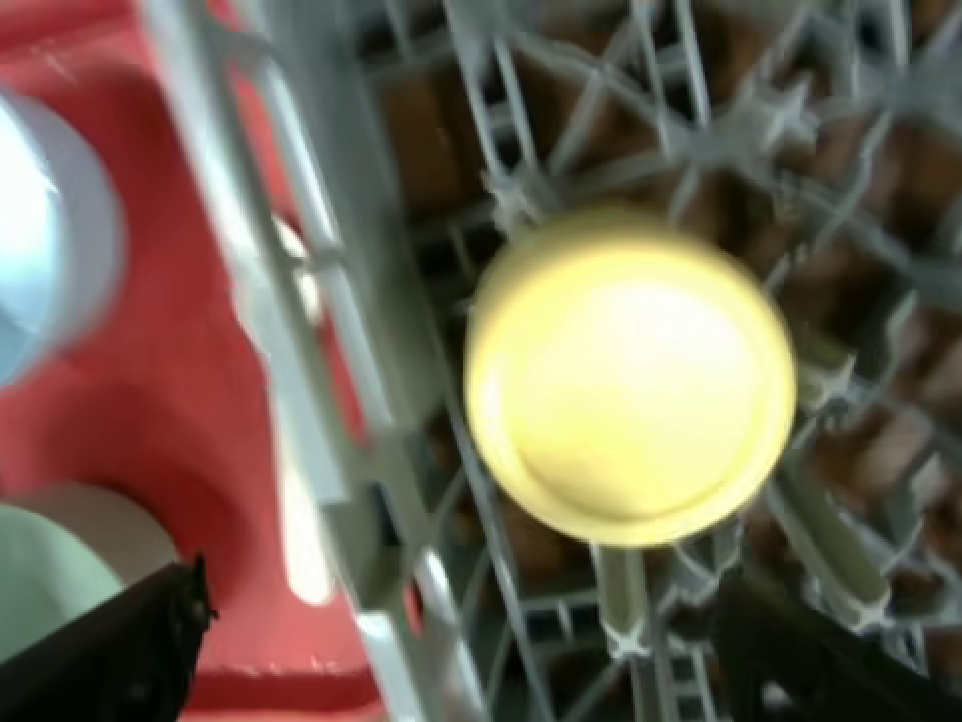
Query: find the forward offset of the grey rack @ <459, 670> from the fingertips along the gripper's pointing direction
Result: 0.058 metres
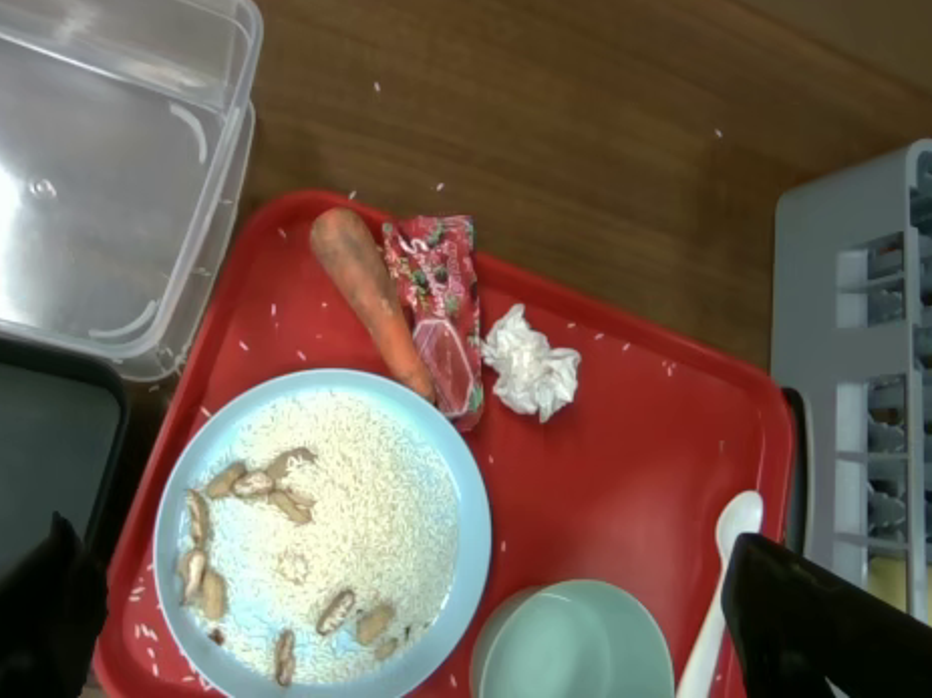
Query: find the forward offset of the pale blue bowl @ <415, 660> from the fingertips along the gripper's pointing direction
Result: 0.178 metres
